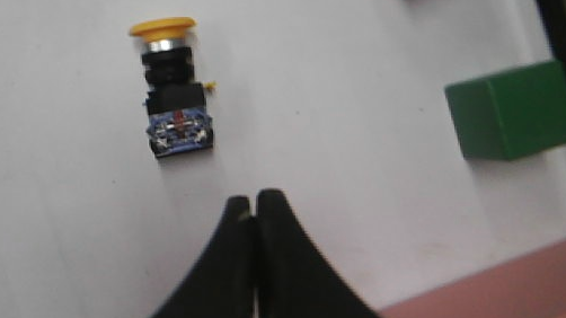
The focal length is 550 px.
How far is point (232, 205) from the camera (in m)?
0.108
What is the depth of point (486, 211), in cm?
36.1
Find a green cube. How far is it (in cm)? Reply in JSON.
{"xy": [512, 114], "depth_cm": 31.2}
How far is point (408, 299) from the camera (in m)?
0.344
